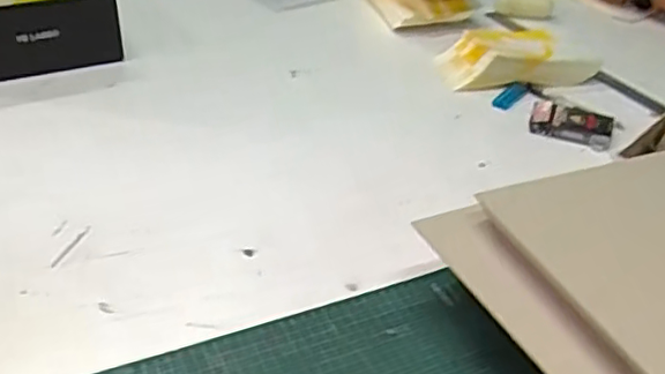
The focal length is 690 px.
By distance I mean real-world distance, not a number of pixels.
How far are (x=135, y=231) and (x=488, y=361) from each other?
37.4 centimetres

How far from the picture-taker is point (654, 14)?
1209 millimetres

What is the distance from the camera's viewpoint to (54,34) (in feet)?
3.192

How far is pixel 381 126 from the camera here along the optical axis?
0.907 m

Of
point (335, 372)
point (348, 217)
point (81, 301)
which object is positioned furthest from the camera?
point (348, 217)

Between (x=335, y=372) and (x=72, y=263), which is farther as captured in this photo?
(x=72, y=263)

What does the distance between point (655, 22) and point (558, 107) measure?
1.343 feet

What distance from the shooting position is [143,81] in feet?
3.172

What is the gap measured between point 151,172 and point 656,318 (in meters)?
0.557

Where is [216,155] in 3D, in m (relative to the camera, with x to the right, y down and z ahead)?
(-0.143, -0.039, 0.857)

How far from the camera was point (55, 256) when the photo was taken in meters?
0.671

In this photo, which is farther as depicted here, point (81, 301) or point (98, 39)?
point (98, 39)

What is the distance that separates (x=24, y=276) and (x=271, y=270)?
229 mm

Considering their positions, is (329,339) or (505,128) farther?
(505,128)

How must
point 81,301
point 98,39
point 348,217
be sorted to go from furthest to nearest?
point 98,39, point 348,217, point 81,301

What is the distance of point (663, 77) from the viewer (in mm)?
1009

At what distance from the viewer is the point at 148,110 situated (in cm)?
92.0

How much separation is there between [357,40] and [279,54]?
0.136m

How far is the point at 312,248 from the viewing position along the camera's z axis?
693 mm

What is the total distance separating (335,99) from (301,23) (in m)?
0.263

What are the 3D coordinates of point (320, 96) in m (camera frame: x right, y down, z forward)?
(-0.017, -0.127, 0.975)

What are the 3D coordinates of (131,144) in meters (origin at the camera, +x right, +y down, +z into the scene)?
(-0.253, -0.053, 0.873)

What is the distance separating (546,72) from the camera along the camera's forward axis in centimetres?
96.6
